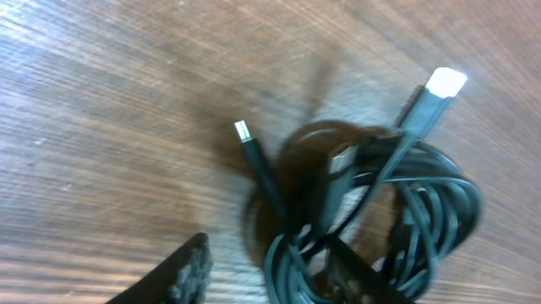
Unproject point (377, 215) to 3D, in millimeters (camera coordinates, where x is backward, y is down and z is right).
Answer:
(-139, 32, 54)

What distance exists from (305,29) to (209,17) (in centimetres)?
3.4

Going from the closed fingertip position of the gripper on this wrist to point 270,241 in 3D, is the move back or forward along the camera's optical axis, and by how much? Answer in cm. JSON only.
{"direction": "forward", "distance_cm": 2.3}

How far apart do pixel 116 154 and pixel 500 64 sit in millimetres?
182

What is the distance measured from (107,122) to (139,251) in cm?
4.7

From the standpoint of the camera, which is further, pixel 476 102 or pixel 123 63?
pixel 476 102

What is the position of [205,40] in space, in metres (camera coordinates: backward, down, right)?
(-0.086, -0.036, -0.021)

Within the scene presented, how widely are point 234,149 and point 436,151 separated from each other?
0.097 metres

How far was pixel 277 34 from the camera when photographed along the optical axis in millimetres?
94

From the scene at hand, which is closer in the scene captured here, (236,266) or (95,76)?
(95,76)

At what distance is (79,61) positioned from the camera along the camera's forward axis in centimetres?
7.5

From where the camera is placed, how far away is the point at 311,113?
0.353ft

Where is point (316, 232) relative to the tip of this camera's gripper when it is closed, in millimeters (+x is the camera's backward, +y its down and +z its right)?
(-7, -4, 18)

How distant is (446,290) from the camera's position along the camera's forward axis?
188 millimetres

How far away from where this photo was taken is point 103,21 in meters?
0.075

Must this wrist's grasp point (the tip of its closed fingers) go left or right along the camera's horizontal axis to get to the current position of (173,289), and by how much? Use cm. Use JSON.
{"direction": "left", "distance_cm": 2.2}

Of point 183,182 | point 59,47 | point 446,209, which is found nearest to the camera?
point 59,47

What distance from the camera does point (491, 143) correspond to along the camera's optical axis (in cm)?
15.8

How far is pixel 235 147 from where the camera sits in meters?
0.100

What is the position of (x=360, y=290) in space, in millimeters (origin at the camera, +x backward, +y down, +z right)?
(-62, 31, 20)

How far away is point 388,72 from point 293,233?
78 mm

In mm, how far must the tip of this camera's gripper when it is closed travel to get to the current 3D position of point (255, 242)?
22

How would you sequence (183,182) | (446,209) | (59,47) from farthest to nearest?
(446,209) → (183,182) → (59,47)

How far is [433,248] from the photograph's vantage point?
128 mm

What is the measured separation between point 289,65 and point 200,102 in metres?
0.034

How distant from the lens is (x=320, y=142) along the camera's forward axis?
0.113 m
